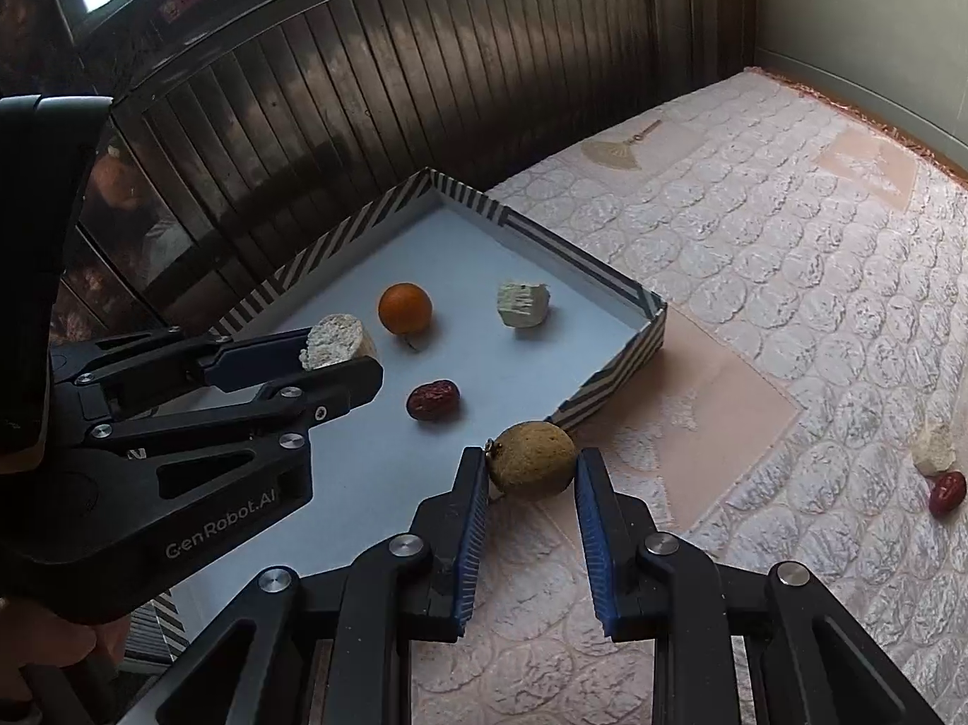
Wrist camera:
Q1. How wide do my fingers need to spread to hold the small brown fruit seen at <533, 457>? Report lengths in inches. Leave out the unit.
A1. 1

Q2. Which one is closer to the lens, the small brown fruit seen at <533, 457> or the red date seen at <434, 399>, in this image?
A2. small brown fruit

